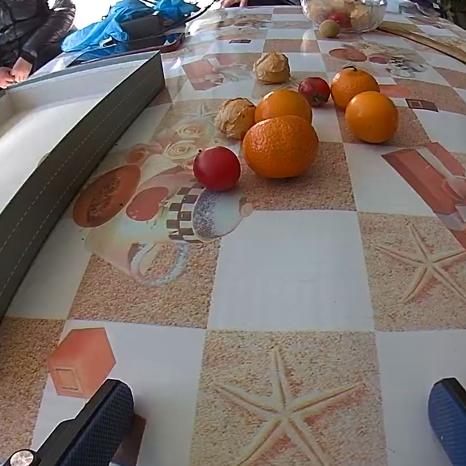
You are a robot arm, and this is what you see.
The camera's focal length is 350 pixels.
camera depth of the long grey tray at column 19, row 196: 5.2 in.
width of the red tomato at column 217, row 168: 1.0 in.
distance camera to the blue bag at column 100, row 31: 15.4 in.
